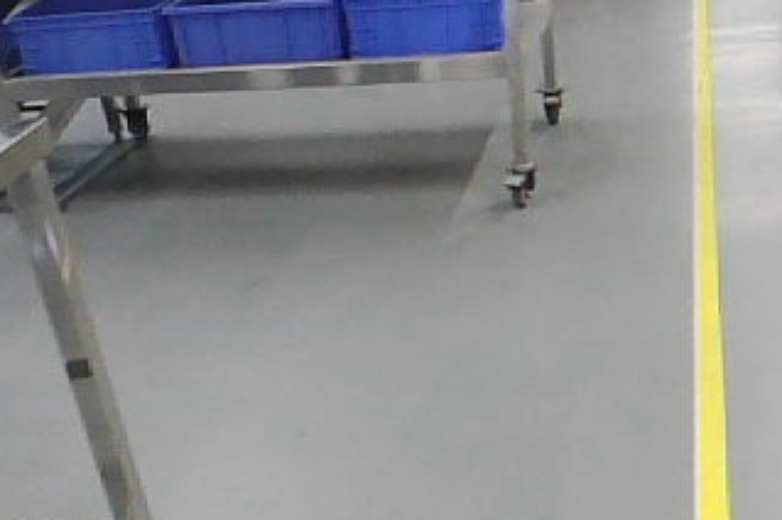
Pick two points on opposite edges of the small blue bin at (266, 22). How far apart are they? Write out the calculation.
Physical size ~ 47.1 cm
Edges: (167, 22), (341, 22)
Apparent size = 341 - 167 = 174 px
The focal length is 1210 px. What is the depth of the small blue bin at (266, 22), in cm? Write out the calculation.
Depth = focal length * physical size / apparent size = 1210 * 47.1 / 174 = 327.5 cm
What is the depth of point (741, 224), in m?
2.999
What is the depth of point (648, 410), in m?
2.254
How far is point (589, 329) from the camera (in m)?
2.564
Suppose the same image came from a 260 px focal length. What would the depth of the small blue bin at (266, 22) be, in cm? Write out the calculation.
Depth = focal length * physical size / apparent size = 260 * 47.1 / 174 = 70.4 cm
